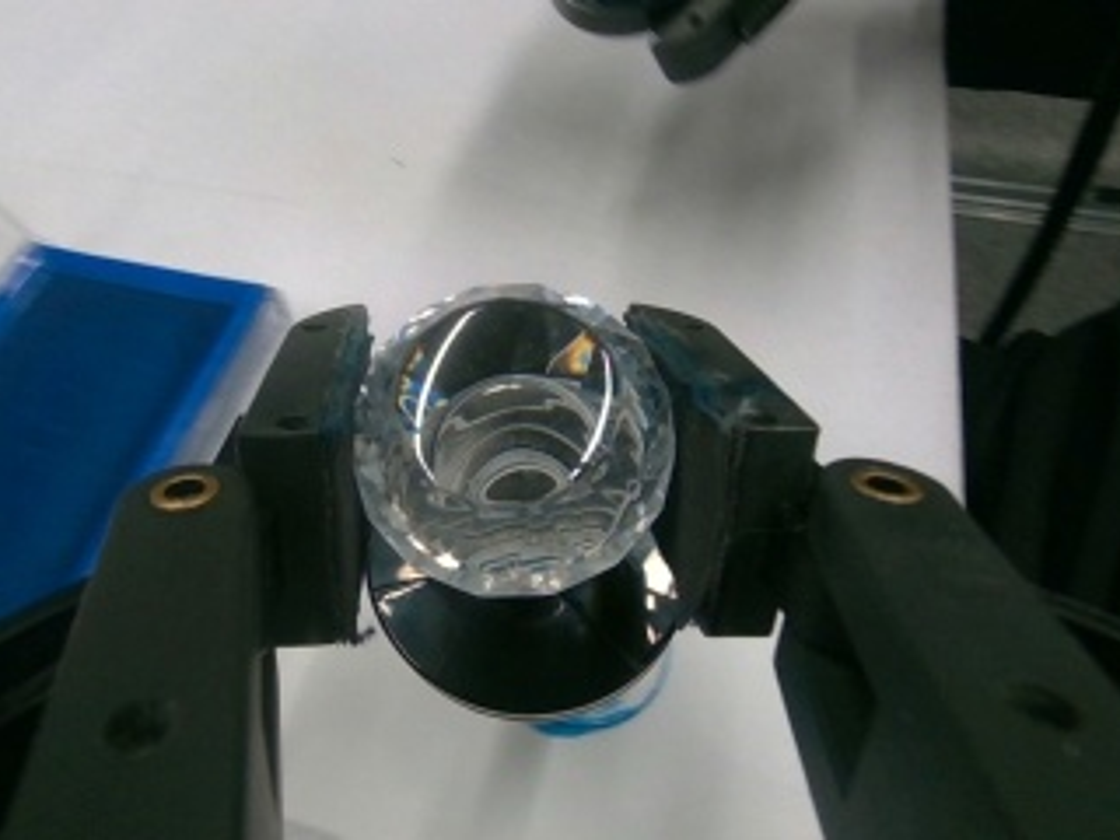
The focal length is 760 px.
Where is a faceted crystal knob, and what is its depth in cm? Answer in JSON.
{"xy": [512, 411], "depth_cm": 9.0}
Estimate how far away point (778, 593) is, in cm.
8.3
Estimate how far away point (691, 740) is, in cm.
16.0
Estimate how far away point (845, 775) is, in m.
0.068
